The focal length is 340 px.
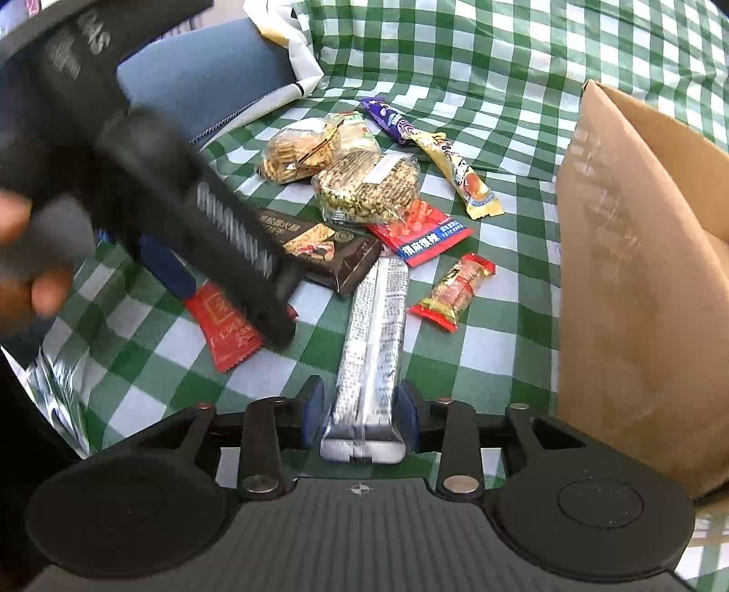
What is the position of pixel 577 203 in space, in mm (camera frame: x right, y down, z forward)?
(173, -80, 223)

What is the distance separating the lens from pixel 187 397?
0.585 ft

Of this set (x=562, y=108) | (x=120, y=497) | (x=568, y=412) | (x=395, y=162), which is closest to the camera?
(x=120, y=497)

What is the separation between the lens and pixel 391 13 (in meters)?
0.399

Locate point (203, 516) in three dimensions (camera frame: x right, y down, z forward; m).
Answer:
(-0.026, 0.035, 0.044)

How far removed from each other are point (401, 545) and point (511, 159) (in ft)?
1.335

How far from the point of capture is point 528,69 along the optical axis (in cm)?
38.6

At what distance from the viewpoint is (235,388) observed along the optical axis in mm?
184

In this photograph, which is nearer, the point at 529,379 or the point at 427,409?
the point at 427,409

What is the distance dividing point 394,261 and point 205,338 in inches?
5.26

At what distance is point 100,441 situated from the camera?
0.501 feet

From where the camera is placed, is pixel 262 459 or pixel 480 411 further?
pixel 480 411

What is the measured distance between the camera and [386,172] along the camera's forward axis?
26.1 cm

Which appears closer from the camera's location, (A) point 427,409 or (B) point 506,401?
(A) point 427,409

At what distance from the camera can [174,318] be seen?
0.707ft

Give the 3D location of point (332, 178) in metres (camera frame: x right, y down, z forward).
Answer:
(-0.022, -0.103, 0.266)

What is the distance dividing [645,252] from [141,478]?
0.600ft

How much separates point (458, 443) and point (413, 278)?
6.81 inches

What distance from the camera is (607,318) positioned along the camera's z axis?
0.136 m

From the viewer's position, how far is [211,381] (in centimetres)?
18.6

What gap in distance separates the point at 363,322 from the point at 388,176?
0.134m

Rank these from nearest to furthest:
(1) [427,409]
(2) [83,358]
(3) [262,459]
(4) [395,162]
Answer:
(3) [262,459], (1) [427,409], (2) [83,358], (4) [395,162]

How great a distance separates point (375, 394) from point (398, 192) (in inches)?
6.51
